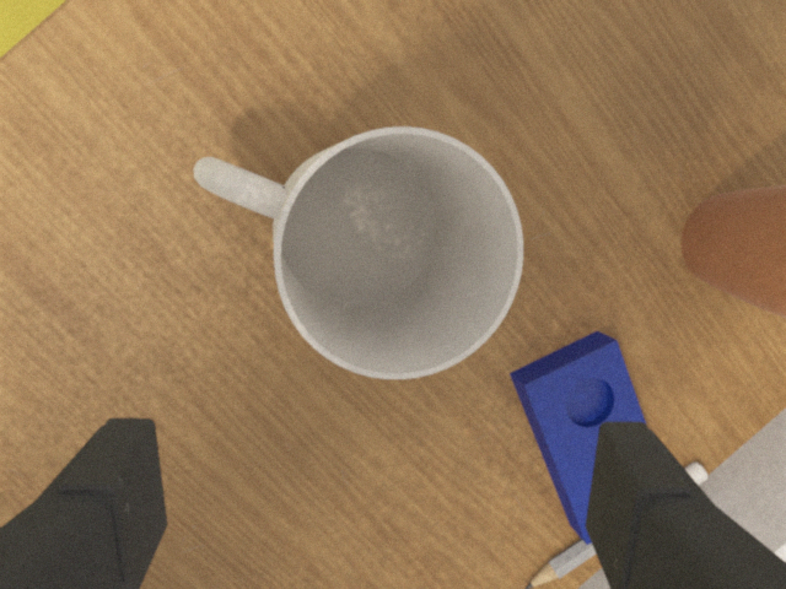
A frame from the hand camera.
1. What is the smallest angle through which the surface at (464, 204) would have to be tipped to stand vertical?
1°
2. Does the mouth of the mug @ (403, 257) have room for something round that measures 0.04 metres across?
yes
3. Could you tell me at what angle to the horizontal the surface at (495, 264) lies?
89°
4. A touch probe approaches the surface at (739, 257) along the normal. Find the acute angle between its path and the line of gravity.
86°
